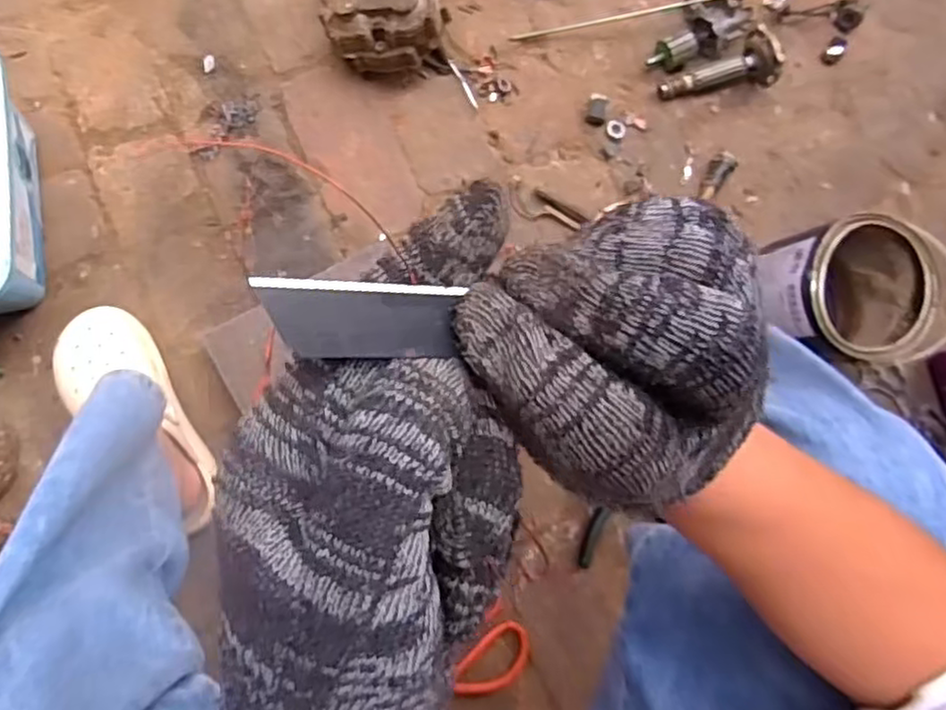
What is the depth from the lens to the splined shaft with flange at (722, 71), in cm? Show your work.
Edges: (664, 102), (776, 37)
Real span across the line of sight ≈ 16.7 cm
Apparent span = √((776 − 664)² + (102 − 37)²) = 129 px
Focal length ≈ 710 px
Depth = focal length × real span ÷ apparent span = 710 × 16.7 ÷ 129 = 91.9 cm
